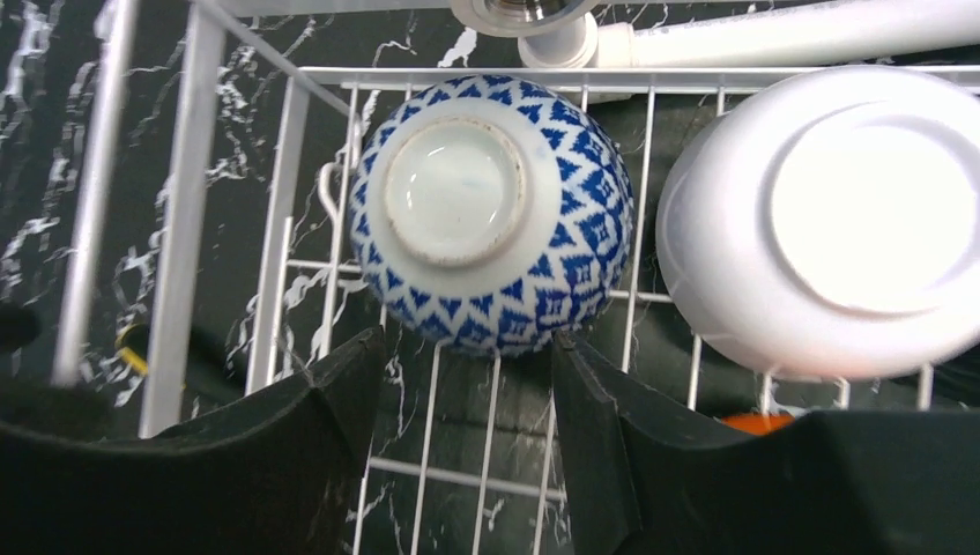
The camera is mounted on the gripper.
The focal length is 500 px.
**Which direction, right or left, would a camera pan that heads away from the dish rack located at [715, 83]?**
Left.

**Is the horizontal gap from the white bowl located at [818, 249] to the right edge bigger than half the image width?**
No.

